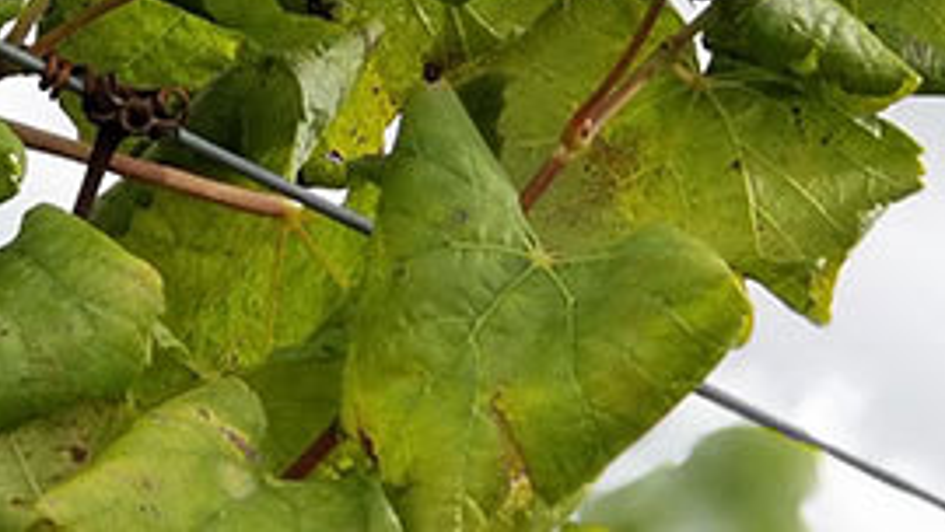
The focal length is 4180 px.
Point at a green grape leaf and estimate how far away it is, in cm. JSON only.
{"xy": [694, 152], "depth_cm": 97.7}
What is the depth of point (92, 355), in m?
0.870
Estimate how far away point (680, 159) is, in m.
0.978
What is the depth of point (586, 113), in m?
0.958
